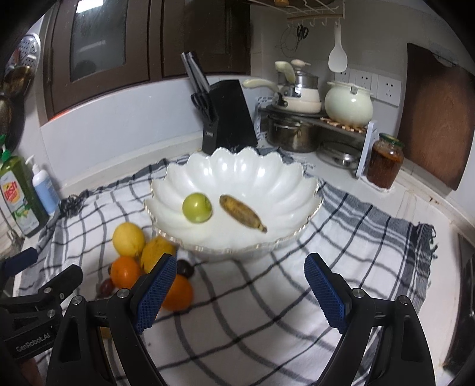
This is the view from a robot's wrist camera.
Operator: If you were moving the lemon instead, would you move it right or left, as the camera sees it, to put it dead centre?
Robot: right
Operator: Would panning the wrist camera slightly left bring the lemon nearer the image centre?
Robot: yes
